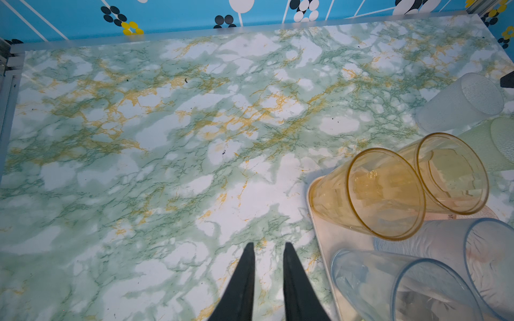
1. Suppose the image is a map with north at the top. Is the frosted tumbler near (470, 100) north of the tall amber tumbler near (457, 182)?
yes
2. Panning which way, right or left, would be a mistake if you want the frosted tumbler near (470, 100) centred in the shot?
left
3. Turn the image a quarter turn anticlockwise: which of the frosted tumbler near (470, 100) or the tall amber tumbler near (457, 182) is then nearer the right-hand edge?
the tall amber tumbler
